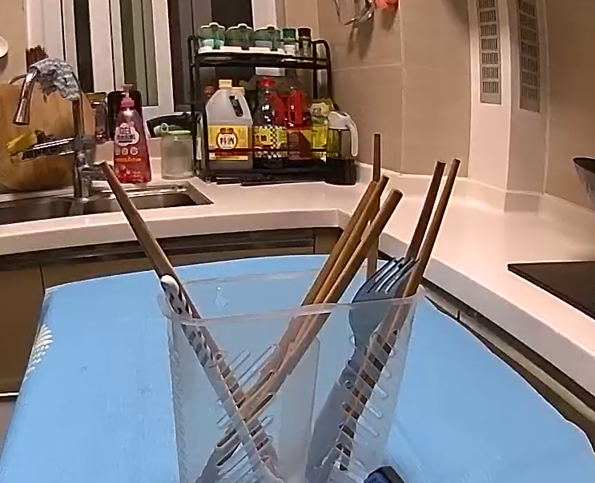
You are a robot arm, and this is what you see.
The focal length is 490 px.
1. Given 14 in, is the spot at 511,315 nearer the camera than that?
no
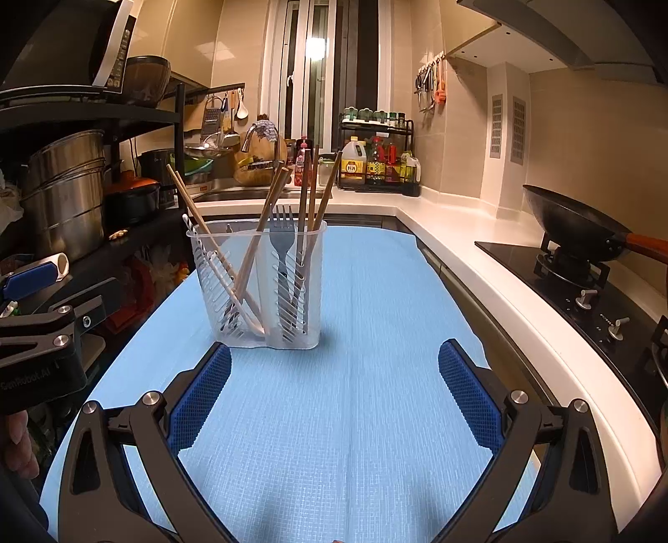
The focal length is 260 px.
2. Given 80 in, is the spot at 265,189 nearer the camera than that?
yes
